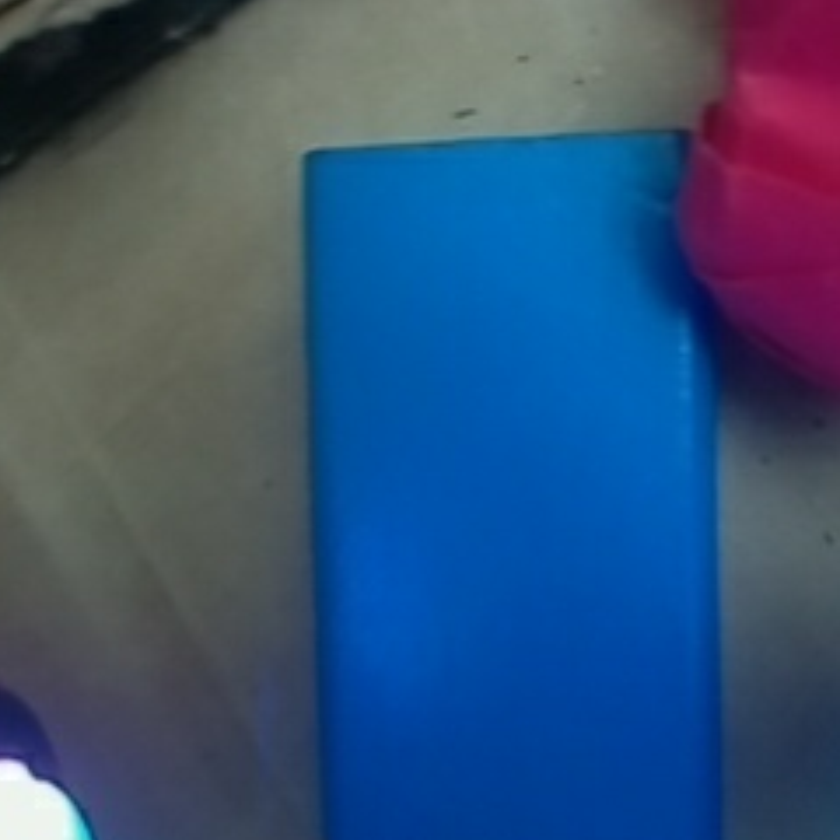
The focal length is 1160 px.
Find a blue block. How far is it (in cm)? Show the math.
Pixel: (505, 316)
Opposite edges: (318, 567), (717, 556)
Apparent size = √((717 - 318)² + (567 - 556)²) = 399 px
True size ≈ 3.0 cm
Depth = focal length · true size / apparent size = 1160 · 3.0 / 399 = 8.7 cm
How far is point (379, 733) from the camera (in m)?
0.087
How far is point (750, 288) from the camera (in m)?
0.068
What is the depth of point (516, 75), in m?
0.101
